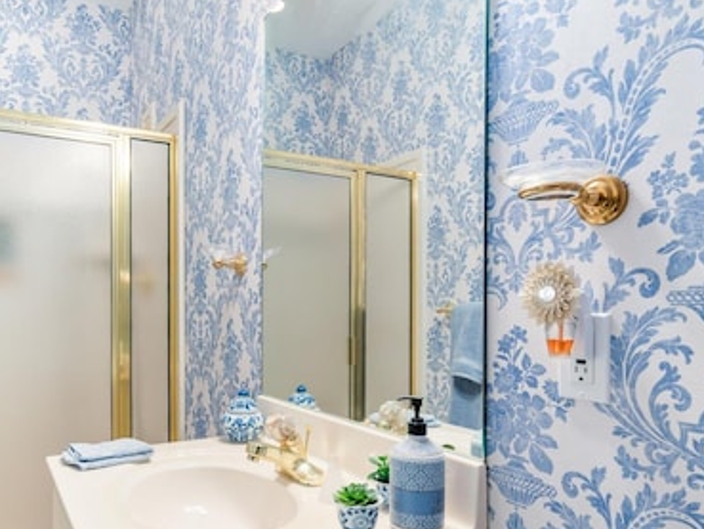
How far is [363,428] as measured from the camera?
110cm

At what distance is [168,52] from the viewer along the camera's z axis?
2.28m

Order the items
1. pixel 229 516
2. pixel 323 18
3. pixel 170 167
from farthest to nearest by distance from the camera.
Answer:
pixel 170 167 > pixel 323 18 > pixel 229 516

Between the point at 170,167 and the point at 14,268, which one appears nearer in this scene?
the point at 14,268

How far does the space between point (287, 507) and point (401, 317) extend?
421 mm

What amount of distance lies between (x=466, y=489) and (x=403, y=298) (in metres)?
0.36

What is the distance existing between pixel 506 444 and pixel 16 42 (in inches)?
117

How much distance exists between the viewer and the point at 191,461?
120cm

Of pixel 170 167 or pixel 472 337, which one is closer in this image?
pixel 472 337

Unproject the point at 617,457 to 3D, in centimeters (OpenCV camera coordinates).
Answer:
(32, 24, 70)

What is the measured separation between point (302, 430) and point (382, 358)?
0.32 m

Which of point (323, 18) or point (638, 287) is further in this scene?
point (323, 18)

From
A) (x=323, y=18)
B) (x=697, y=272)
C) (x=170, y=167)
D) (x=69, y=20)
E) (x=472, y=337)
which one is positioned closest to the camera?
(x=697, y=272)

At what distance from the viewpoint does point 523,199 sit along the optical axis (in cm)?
81

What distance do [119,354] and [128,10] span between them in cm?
195

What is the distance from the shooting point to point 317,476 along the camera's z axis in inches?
41.1

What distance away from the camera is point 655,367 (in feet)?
2.21

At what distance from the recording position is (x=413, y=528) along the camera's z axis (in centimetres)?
78

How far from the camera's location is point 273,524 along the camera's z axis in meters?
0.99

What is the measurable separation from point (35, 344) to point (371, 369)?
1418 millimetres

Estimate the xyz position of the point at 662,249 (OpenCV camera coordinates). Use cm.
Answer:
(35, -1, 68)

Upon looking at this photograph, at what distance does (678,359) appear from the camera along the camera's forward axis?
2.15 ft

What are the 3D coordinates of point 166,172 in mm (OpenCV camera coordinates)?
(-762, -368, 2151)
